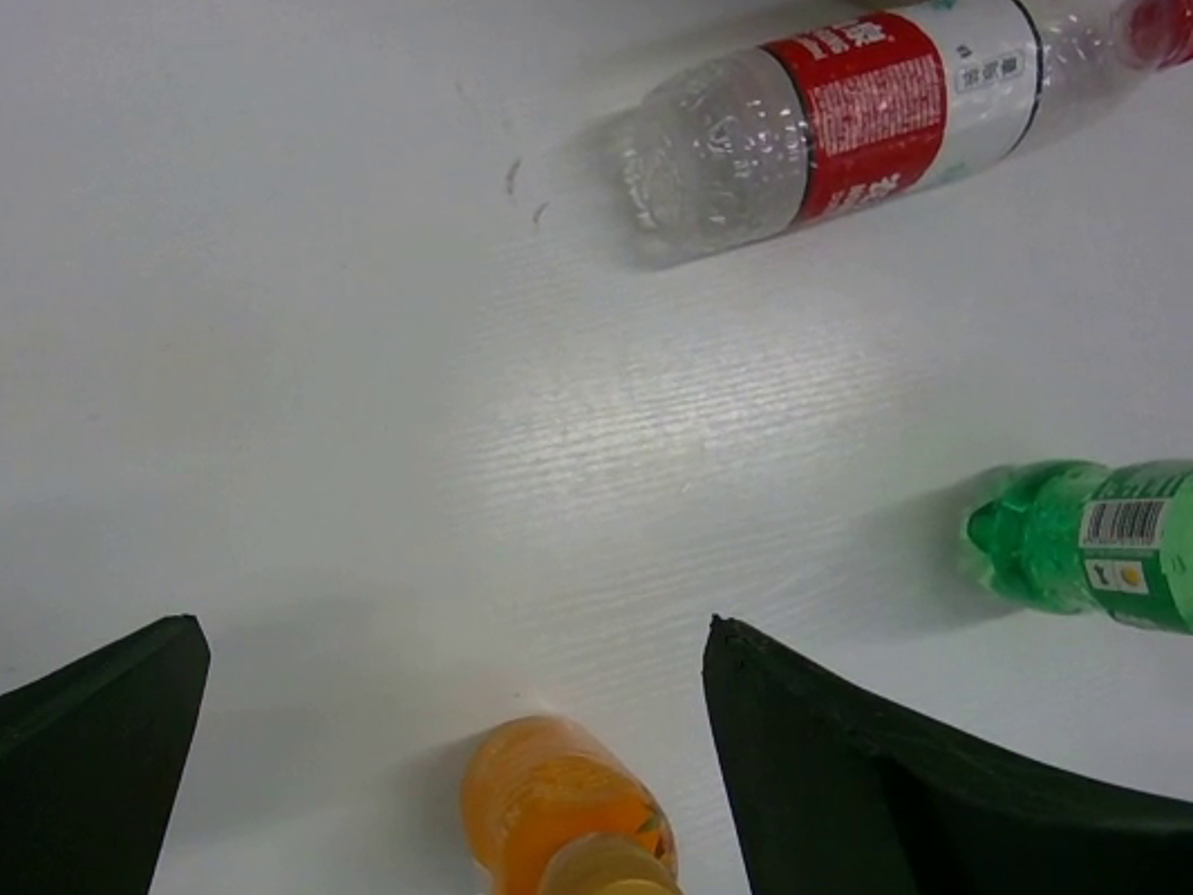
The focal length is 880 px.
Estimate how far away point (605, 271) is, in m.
0.337
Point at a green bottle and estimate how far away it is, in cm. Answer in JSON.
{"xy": [1075, 538], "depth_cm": 30.2}
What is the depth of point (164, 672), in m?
0.134
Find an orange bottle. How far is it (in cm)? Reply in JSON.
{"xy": [574, 842], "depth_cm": 25.1}
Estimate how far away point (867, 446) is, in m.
0.354
